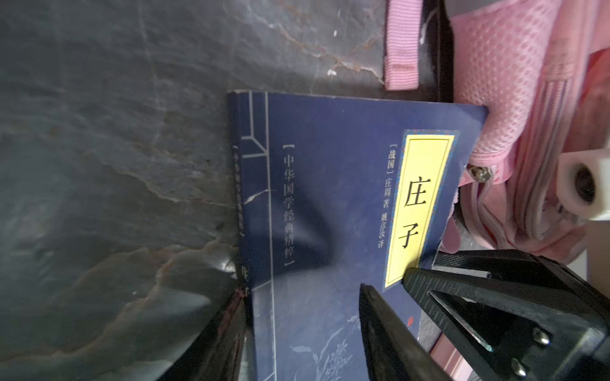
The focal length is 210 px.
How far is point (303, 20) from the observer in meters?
0.079

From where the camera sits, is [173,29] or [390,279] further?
[390,279]

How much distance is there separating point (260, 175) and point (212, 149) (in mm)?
18

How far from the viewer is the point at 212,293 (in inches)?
3.34

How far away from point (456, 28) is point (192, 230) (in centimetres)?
14.7

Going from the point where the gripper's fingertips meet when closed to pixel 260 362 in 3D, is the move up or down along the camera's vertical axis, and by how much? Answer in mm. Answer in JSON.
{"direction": "down", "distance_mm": 25}

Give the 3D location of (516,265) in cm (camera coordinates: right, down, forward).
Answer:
(13.9, 5.0, 13.9)

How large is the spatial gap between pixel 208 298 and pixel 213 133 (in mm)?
60

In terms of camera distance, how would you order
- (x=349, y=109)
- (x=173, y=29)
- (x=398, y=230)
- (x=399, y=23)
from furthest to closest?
(x=398, y=230), (x=399, y=23), (x=349, y=109), (x=173, y=29)

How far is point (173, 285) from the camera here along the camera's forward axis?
76 millimetres

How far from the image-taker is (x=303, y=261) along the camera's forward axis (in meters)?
0.095

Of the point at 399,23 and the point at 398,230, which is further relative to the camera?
the point at 398,230

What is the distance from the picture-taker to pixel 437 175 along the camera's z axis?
0.124m

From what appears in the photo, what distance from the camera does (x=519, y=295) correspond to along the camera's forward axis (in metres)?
0.109

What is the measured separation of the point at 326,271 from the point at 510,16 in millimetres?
132

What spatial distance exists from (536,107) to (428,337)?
22.9cm

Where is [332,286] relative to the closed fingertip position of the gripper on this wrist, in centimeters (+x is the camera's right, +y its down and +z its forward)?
(1.4, -0.1, 1.4)

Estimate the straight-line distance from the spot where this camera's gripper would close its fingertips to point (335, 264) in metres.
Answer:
0.023

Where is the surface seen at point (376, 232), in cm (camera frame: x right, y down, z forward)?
(3.9, 2.5, 11.7)

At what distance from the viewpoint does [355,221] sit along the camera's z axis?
0.349 ft

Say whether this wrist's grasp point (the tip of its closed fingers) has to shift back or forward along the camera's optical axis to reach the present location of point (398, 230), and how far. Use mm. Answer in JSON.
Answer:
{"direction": "forward", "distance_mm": 31}

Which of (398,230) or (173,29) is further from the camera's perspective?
(398,230)

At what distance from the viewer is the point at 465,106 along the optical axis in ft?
0.367

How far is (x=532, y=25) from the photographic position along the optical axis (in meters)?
0.090

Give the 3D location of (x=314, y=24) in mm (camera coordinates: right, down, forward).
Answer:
(4, -57, 82)

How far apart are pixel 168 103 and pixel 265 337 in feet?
0.306

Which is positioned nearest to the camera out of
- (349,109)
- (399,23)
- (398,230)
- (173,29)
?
(173,29)
